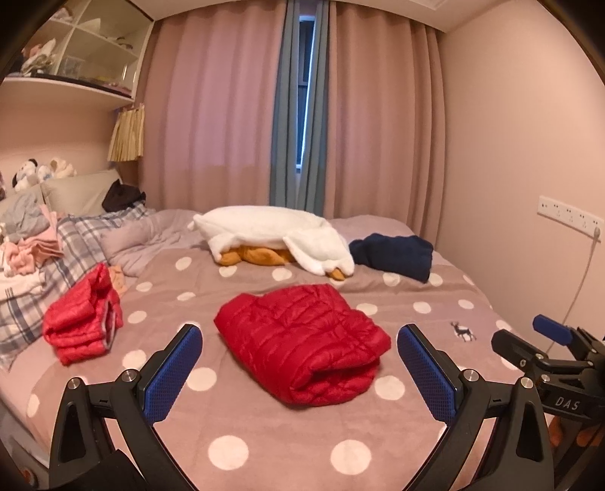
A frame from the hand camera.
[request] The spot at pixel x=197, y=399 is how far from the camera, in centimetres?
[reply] 36.1 cm
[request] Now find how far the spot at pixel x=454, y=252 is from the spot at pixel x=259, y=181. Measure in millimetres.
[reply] 1421 mm
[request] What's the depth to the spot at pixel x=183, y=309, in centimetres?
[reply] 63.5 cm
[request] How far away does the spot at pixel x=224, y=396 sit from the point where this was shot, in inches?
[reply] 15.0 in
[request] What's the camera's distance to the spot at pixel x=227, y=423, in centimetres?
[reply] 32.2 cm
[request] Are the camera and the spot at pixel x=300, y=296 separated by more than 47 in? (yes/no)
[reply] No
